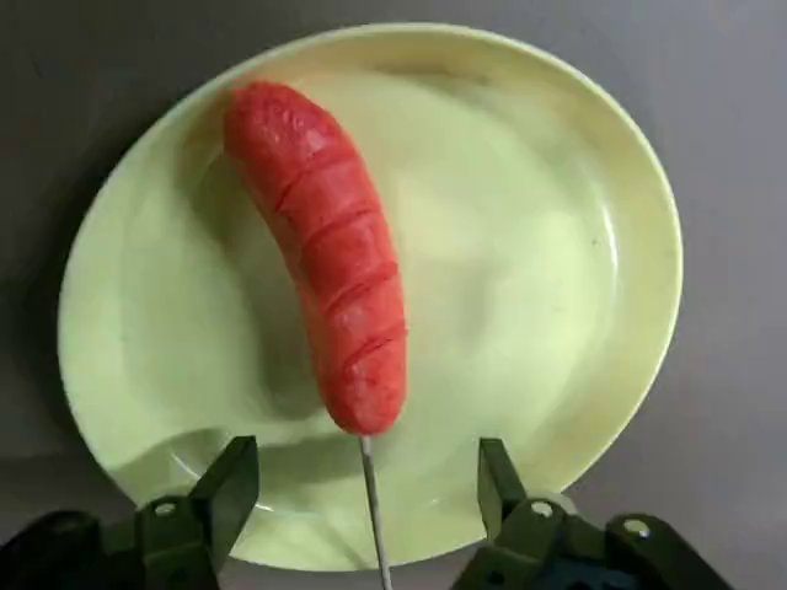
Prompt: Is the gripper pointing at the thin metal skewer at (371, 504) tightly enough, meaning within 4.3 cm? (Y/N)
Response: Y.

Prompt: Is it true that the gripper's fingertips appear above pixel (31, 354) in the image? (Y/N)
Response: N.

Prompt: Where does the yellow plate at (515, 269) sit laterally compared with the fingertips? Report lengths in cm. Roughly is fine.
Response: 5 cm right.

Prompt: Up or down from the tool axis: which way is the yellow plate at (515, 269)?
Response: Up.

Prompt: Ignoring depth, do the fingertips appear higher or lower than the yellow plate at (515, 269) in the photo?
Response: Lower.

